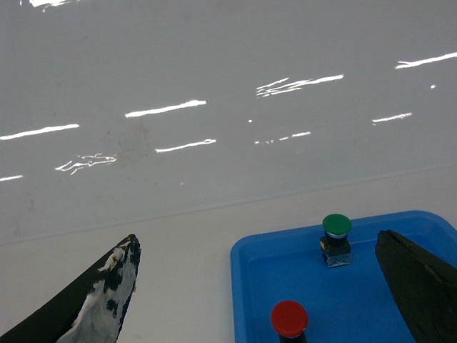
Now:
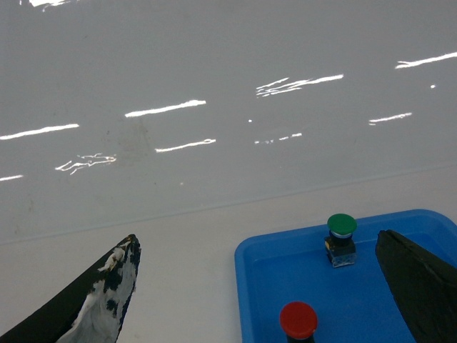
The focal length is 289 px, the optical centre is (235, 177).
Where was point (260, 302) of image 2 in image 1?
[255, 301]
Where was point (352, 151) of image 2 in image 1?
[350, 151]
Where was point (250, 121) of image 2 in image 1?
[250, 121]
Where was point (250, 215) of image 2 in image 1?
[247, 215]
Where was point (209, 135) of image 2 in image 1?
[209, 135]
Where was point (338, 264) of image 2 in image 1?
[333, 264]
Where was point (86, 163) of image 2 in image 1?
[86, 163]
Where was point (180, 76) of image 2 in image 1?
[178, 77]
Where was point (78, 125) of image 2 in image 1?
[78, 125]
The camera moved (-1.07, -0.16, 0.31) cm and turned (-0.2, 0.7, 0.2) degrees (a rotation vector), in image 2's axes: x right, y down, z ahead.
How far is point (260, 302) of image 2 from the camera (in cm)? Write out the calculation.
Match in image 1: (255, 301)
Lens distortion: small
With the camera's turn undone = (255, 301) rotated by (0.2, -0.7, -0.2) degrees = (252, 300)
Parallax in x = 252 - 260 = -8 px, too small to triangulate
Depth by eye ≈ 39.2 cm
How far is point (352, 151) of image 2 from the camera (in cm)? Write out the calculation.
Match in image 1: (350, 151)
Lens distortion: small
With the camera's turn undone = (350, 151) rotated by (0.2, -0.7, -0.2) degrees = (346, 150)
Parallax in x = 346 - 352 = -6 px, too small to triangulate
Depth by eye ≈ 58.7 cm
